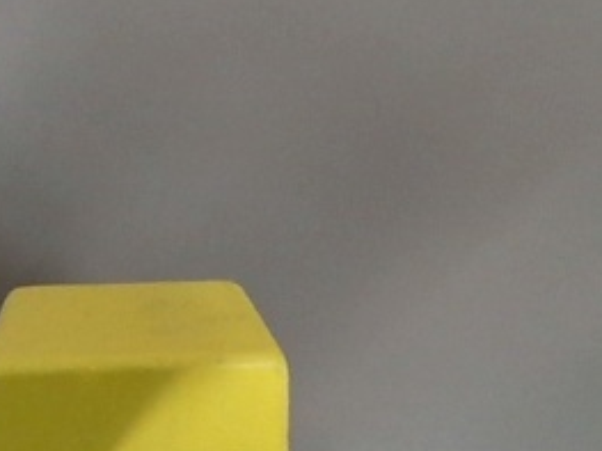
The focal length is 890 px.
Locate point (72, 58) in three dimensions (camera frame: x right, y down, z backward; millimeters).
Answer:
(-133, -97, -500)

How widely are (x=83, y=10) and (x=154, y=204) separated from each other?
0.425 feet

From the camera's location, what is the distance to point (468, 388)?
0.660m

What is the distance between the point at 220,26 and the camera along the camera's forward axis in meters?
0.506

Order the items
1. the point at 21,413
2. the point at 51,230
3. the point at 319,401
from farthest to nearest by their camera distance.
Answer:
the point at 319,401
the point at 51,230
the point at 21,413

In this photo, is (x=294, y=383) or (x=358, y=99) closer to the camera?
(x=358, y=99)

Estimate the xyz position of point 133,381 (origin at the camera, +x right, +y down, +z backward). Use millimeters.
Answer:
(-26, 24, -136)

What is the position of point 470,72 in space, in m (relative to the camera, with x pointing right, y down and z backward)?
(0.100, -0.092, -0.545)

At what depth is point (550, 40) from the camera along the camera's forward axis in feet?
1.783

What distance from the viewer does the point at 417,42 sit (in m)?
0.531

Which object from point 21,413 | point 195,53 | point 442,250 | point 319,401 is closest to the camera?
point 21,413

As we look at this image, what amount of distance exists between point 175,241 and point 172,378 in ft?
1.424

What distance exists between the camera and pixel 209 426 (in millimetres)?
140

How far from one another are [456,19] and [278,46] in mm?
106

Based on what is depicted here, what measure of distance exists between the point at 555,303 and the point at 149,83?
320mm

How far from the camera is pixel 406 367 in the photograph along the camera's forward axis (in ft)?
2.110

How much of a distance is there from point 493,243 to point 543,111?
0.095 meters

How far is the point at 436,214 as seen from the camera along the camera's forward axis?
0.588 m

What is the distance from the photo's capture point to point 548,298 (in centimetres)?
63.3

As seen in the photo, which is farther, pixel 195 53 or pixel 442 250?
pixel 442 250

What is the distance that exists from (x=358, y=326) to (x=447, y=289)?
0.065 metres

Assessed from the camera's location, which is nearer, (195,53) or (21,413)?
(21,413)

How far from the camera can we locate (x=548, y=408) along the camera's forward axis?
680mm
